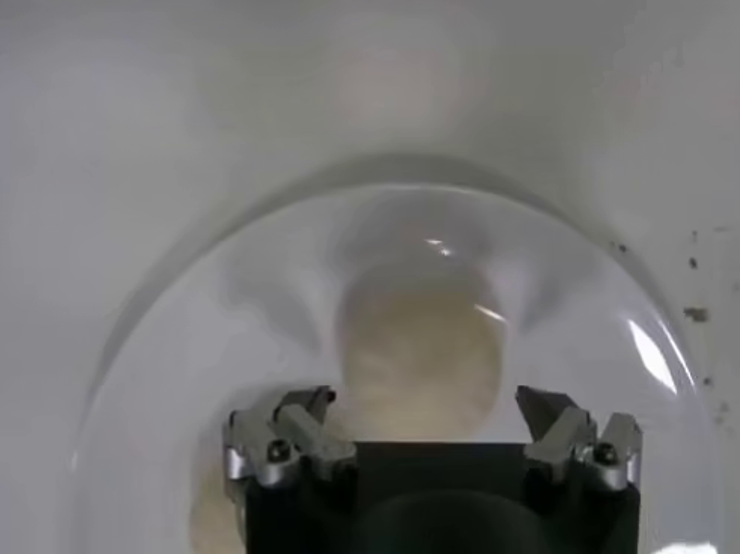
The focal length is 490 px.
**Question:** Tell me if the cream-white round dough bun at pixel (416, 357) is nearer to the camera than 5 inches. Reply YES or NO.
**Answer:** NO.

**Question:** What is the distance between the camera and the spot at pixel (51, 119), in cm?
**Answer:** 25.4 centimeters.

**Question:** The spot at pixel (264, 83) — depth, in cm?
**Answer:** 25.8 centimeters.

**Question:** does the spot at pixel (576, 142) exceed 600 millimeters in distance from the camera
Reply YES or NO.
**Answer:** NO.

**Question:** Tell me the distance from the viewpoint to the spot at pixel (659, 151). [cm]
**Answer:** 26.6 centimeters.

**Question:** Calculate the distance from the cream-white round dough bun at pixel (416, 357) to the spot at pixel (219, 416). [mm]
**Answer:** 101 millimeters.

